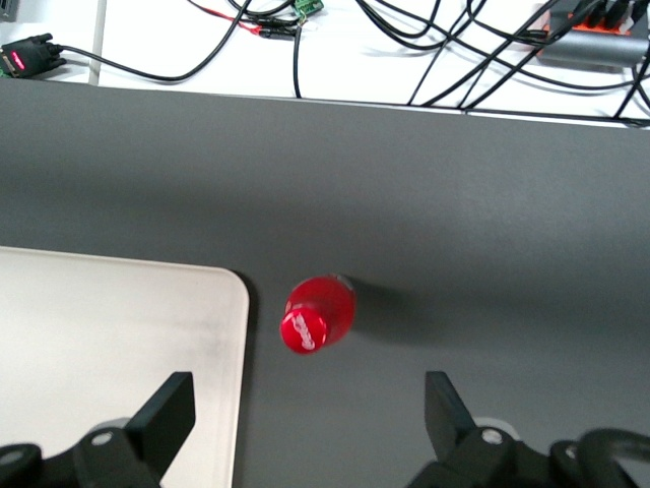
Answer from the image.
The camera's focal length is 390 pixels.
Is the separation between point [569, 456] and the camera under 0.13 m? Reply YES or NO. YES
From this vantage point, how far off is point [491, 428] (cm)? 9.6 cm
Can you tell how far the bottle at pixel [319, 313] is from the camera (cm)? 22.3 cm
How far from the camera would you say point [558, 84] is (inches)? 15.8 in
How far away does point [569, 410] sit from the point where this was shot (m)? 0.383 m
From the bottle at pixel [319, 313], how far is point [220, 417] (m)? 0.251 m
